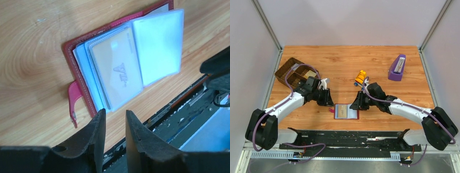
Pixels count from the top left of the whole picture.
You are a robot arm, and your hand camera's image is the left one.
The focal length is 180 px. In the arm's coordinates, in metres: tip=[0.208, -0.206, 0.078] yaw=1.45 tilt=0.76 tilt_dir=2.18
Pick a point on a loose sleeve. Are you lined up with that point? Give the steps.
Loose sleeve: pixel (157, 46)
Spot straight below the gripper: (81, 87)
Offset right in the image ≈ 0.105 m
Offset up in the image ≈ 0.037 m
Image right, in the arm's axes = (cos(yaw), sin(yaw)) = (cos(1.45), sin(1.45)) = (0.121, 0.993)
Image up, in the arm's axes = (-sin(yaw), cos(yaw)) = (-0.993, 0.121)
Move = offset right × image right + offset up × image up = 0.105 × (0.121, 0.993) + 0.037 × (-0.993, 0.121) = (-0.024, 0.109) m
New position = tip + move = (0.208, -0.206) + (-0.024, 0.109) = (0.184, -0.097) m
Length of the move = √((-0.024)² + 0.109²) = 0.112 m
Lined up (within 0.02 m)? 0.112 ≥ 0.02, so no
